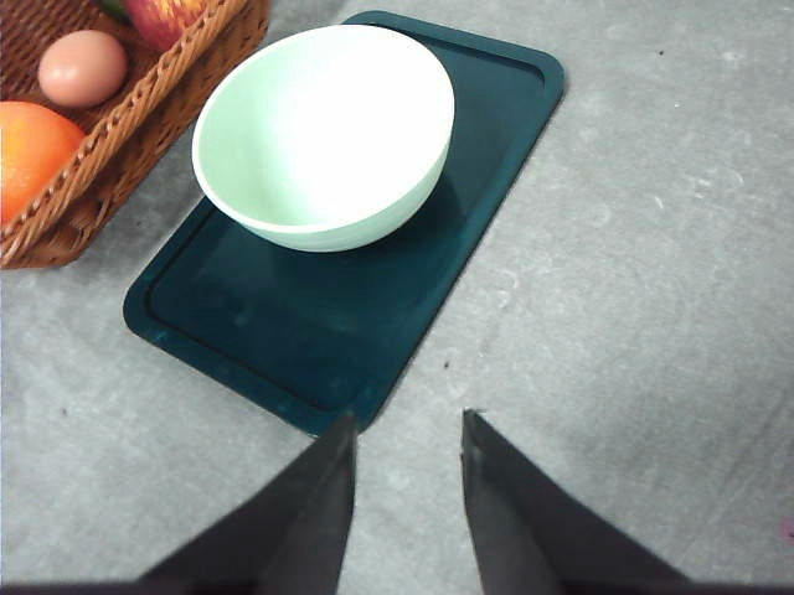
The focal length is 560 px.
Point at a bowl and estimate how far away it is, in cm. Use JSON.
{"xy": [320, 141], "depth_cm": 32.9}
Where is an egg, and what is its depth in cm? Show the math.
Position in the image: (83, 67)
Edge pixels: (83, 30), (83, 107)
Span in the image = 107 - 30 = 77 px
Physical span ≈ 5.0 cm
Depth = focal length · physical span / span in the image = 560 · 5.0 / 77 = 36.4 cm
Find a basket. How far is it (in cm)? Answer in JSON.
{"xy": [133, 127], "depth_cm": 30.7}
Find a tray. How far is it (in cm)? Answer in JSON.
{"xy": [313, 335], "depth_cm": 29.4}
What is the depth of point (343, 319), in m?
0.296
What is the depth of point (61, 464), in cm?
28.6
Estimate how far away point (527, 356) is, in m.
0.277
